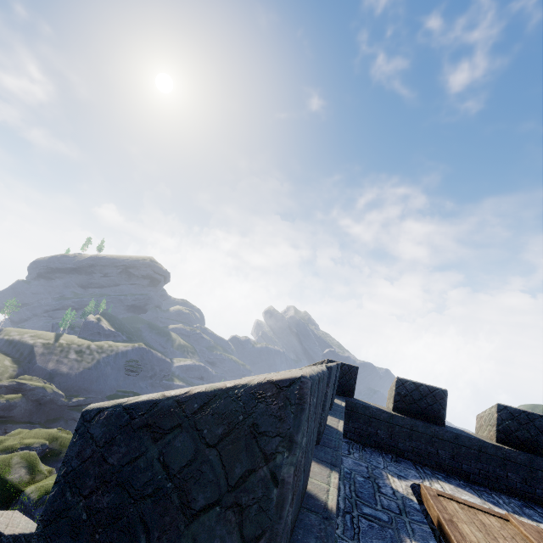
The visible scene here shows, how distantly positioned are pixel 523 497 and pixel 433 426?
7.12ft

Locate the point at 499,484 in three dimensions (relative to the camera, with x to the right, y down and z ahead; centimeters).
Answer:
(553, 516, 659)

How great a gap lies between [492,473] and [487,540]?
3243 mm

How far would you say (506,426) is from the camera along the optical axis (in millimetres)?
7070

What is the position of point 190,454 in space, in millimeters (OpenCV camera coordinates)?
(-391, 882, 1310)

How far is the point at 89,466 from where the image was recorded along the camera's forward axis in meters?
1.42

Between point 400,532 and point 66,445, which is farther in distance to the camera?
point 66,445

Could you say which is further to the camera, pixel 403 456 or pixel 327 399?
pixel 403 456

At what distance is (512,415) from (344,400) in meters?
4.30

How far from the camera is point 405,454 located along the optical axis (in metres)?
7.23

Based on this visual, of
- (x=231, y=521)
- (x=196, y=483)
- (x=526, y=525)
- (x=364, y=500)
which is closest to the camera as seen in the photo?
(x=231, y=521)

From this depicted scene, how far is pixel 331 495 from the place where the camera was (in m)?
2.27

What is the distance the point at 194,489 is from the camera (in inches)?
49.5

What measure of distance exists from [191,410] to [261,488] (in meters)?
0.48

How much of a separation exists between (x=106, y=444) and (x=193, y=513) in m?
0.59

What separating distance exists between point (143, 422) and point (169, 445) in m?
0.19

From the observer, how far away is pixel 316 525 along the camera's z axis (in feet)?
5.98

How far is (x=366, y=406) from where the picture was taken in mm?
7781

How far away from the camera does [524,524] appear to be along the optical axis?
495 centimetres

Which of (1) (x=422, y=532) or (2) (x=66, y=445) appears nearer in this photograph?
(1) (x=422, y=532)

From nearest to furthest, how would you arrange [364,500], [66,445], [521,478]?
[364,500] < [521,478] < [66,445]

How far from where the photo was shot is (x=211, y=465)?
1270 millimetres

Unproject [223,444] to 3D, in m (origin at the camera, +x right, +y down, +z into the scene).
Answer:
(-0.23, 0.82, 1.28)
